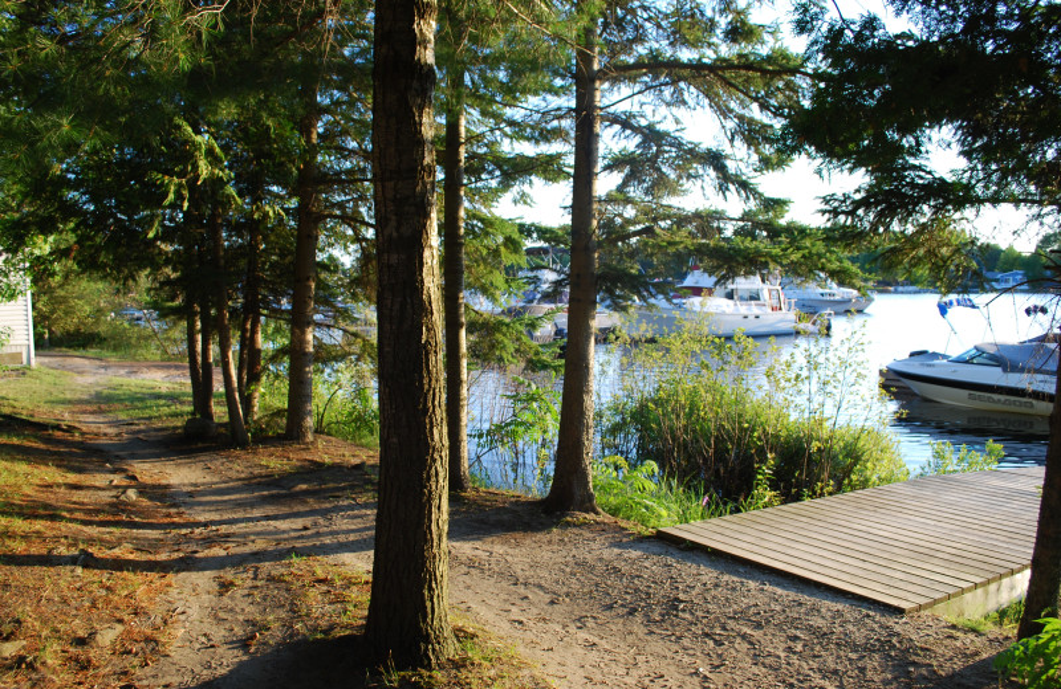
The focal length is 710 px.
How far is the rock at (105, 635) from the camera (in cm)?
386.7
